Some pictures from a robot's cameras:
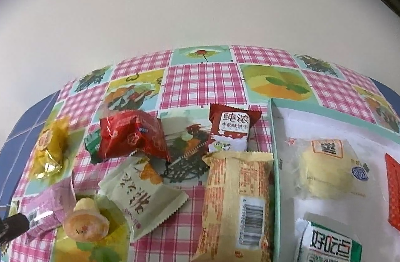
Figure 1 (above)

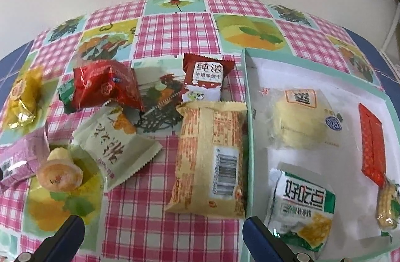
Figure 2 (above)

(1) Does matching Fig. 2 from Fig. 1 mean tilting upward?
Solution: no
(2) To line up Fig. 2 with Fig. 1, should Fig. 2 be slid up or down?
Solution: down
